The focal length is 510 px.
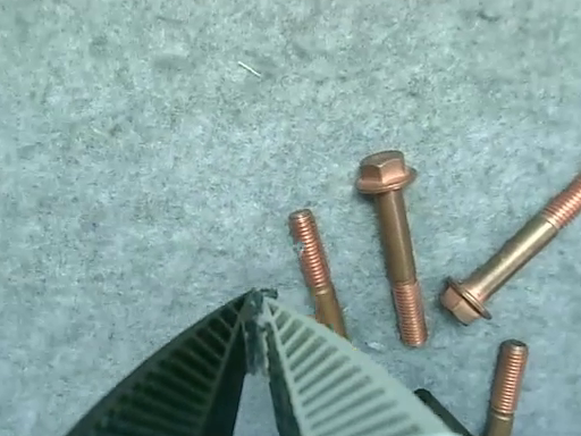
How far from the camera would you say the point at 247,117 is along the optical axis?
178 mm

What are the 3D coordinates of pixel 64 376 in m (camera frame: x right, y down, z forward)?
(-0.091, 0.063, 0.202)

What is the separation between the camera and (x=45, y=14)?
6.68 inches

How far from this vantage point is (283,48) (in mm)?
173

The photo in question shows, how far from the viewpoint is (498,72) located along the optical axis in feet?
0.58

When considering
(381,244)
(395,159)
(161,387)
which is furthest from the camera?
(381,244)

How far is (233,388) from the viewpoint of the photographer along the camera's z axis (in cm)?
10.5

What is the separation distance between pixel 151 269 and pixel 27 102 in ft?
0.24

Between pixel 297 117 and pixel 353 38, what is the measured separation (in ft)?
0.10

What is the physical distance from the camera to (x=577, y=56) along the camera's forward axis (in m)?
0.17

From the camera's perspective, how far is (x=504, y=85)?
17.7cm

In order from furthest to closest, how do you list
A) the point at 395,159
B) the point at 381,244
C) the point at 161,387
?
the point at 381,244, the point at 395,159, the point at 161,387

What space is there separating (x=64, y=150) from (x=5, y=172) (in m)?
0.02

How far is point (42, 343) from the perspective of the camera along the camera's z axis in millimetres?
198

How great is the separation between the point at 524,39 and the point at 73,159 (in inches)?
6.27

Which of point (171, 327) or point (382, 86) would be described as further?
point (171, 327)

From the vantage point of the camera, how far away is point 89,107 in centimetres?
17.7

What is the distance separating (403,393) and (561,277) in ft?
0.43

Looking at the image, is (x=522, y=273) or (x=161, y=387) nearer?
(x=161, y=387)

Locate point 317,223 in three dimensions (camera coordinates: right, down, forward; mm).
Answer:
(10, 2, 188)

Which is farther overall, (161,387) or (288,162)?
(288,162)

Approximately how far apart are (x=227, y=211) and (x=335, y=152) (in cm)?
4.4

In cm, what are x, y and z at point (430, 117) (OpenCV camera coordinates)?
(4.8, -3.5, 17.9)
